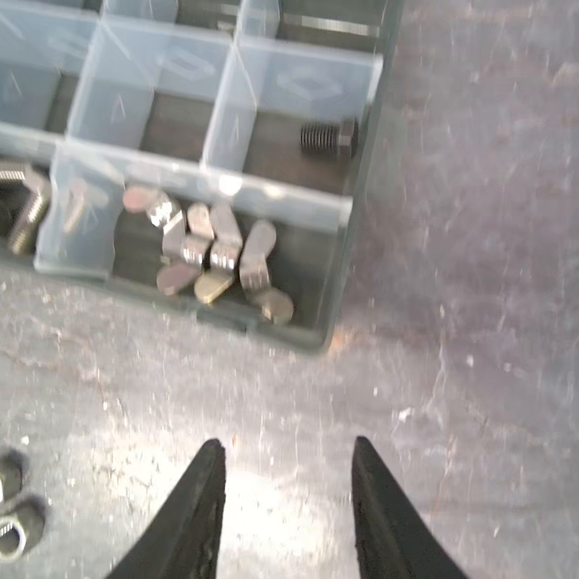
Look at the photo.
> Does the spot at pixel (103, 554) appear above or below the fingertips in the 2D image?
below
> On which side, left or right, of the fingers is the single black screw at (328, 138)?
right
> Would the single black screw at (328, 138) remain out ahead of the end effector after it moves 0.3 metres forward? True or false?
false
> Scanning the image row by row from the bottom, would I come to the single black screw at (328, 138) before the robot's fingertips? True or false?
false
